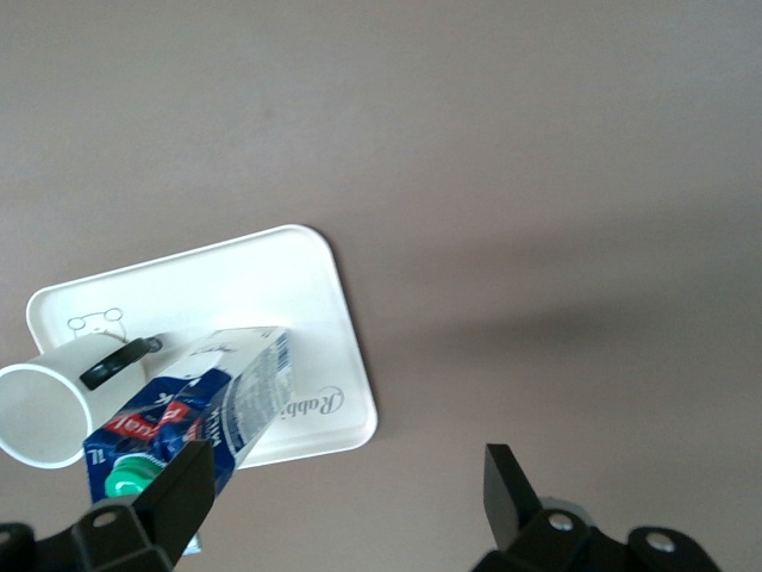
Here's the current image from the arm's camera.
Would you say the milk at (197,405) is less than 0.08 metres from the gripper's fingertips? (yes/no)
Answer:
no
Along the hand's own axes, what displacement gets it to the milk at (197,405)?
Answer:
left: 0.105 metres, down: 0.028 metres, forward: 0.121 metres
